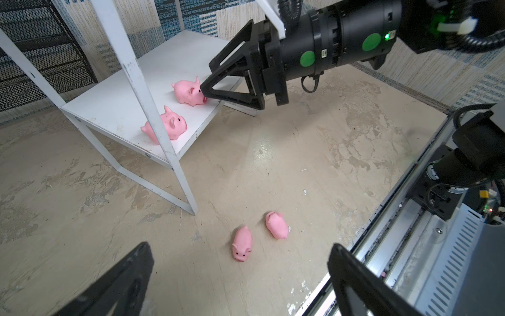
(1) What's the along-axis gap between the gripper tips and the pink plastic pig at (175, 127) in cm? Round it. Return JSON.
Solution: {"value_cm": 14}
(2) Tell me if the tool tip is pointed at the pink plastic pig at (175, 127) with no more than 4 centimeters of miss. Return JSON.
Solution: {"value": false}
